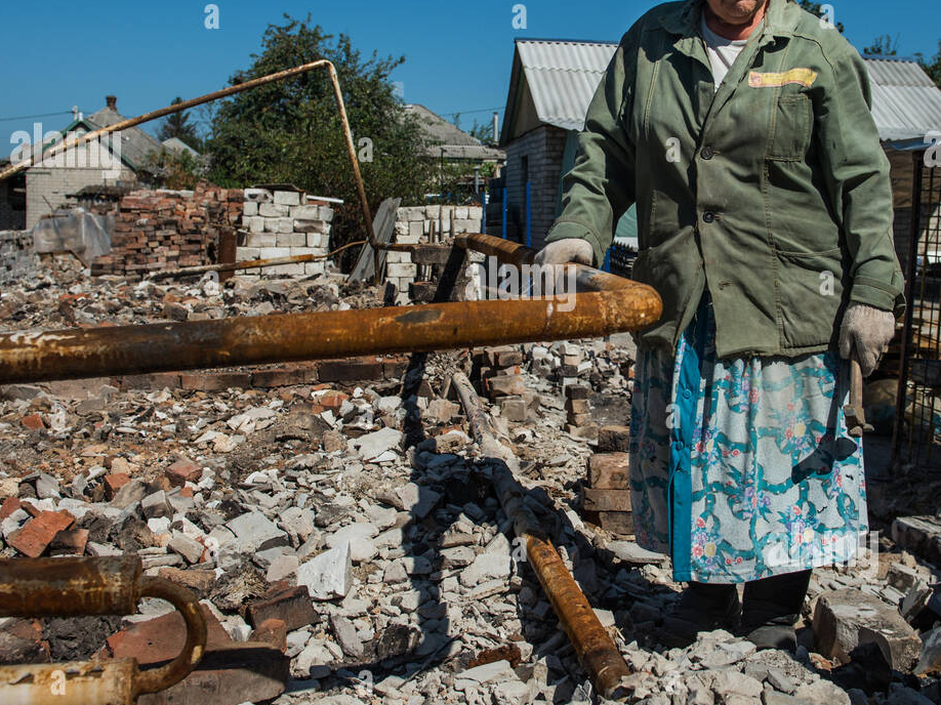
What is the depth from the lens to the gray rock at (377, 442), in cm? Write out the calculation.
Opposite edges: (358, 452), (402, 433)
True size parallel to the image plane ≈ 23.4 cm
Size in pixels = √((402 - 358)² + (452 - 433)²) = 48 px
Focal length ≈ 840 px
Depth = focal length · true size / size in pixels = 840 · 23.4 / 48 = 409.5 cm
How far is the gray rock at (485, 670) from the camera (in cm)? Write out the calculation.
Opposite edges: (455, 680), (511, 667)
True size parallel to the image plane ≈ 15.0 cm
Size in pixels = √((511 - 455)² + (680 - 667)²) = 57 px
Depth = focal length · true size / size in pixels = 840 · 15.0 / 57 = 221.1 cm
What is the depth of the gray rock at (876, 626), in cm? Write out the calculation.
Opposite edges: (811, 623), (922, 642)
True size parallel to the image plane ≈ 30.2 cm
Size in pixels = √((922 - 811)² + (642 - 623)²) = 113 px
Depth = focal length · true size / size in pixels = 840 · 30.2 / 113 = 224.5 cm
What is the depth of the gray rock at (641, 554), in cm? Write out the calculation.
Opposite edges: (607, 545), (668, 562)
True size parallel to the image plane ≈ 23.6 cm
Size in pixels = √((668 - 607)² + (562 - 545)²) = 63 px
Depth = focal length · true size / size in pixels = 840 · 23.6 / 63 = 314.7 cm
